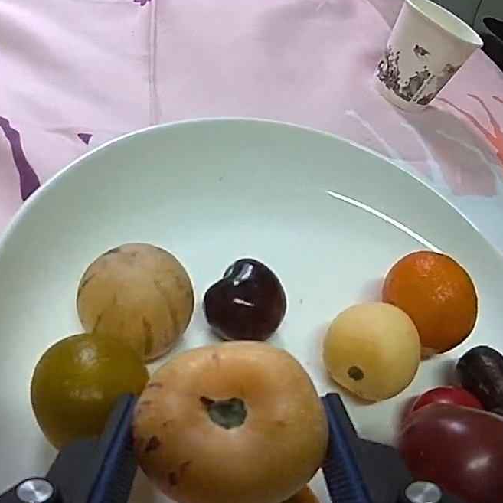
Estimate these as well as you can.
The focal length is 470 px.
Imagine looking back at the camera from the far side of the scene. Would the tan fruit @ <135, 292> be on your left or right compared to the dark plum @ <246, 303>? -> right
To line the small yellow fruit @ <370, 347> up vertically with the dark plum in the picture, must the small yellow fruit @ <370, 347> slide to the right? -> no
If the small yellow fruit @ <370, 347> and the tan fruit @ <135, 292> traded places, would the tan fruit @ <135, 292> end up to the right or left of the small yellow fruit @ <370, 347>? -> right
